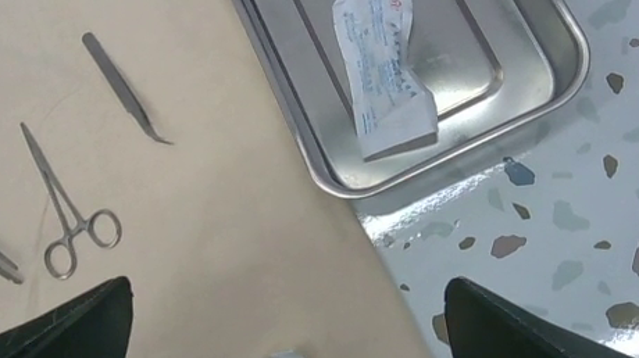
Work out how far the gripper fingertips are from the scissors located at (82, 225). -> 28.6 centimetres.
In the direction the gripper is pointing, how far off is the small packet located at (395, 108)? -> 19.2 centimetres.
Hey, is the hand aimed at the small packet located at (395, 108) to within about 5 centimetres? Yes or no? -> No.
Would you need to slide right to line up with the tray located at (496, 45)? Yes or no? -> Yes.
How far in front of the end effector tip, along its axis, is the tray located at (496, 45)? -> 21.4 centimetres.
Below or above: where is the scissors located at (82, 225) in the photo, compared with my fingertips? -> Above.
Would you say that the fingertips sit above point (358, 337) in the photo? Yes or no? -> Yes.
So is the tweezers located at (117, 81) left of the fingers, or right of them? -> Left.
